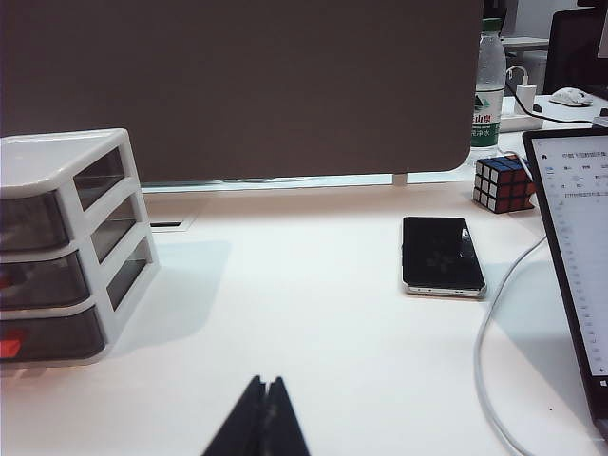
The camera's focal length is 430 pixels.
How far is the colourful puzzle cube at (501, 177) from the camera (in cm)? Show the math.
True size ≈ 7.4 cm
Edges: (498, 156), (506, 212)
Size in pixels = √((506 - 498)² + (212 - 156)²) = 57 px
Depth = focal length · true size / size in pixels = 430 · 7.4 / 57 = 55.8 cm
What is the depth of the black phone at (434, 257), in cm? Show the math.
True size ≈ 7.6 cm
Edges: (402, 257), (477, 257)
Size in pixels = 477 - 402 = 75 px
Depth = focal length · true size / size in pixels = 430 · 7.6 / 75 = 43.6 cm
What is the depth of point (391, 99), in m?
0.612
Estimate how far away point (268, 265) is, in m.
0.485
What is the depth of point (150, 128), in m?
0.652
